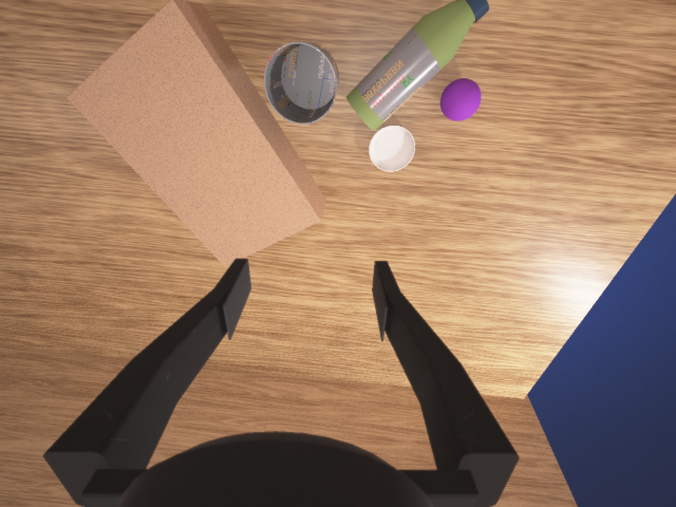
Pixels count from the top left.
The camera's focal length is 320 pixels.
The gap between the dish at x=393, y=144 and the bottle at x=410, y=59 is 10 mm.
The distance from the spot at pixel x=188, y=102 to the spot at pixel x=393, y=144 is 238 mm.
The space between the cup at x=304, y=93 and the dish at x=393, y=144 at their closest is 64 mm.
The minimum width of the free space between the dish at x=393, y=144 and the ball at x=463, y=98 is 42 mm.
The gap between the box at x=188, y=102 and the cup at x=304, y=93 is 26 mm.
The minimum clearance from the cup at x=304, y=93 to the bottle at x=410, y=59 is 11 mm.
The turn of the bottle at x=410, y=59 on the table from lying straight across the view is 44°.
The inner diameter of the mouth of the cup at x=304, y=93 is 70 mm.
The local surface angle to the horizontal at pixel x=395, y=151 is 0°.
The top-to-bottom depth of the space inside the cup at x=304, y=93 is 64 mm.
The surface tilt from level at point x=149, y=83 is 0°.
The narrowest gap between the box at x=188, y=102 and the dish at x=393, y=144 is 83 mm.
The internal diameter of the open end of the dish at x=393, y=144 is 55 mm.
